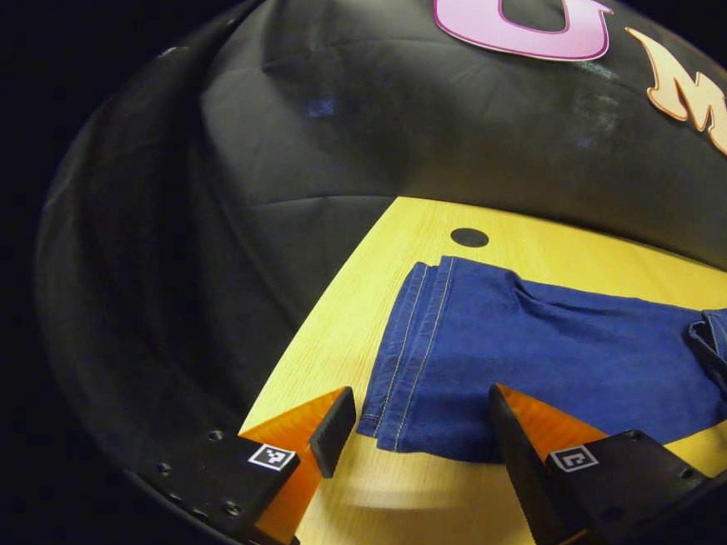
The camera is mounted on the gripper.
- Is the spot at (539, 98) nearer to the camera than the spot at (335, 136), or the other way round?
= spot at (539, 98)
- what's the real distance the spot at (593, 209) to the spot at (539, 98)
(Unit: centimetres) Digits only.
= 21.5
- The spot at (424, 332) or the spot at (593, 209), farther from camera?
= spot at (593, 209)
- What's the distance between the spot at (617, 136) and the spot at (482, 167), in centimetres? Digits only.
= 22.5
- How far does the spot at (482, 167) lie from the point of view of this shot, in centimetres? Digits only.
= 33.5
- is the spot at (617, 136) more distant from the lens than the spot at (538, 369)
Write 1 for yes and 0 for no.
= 1
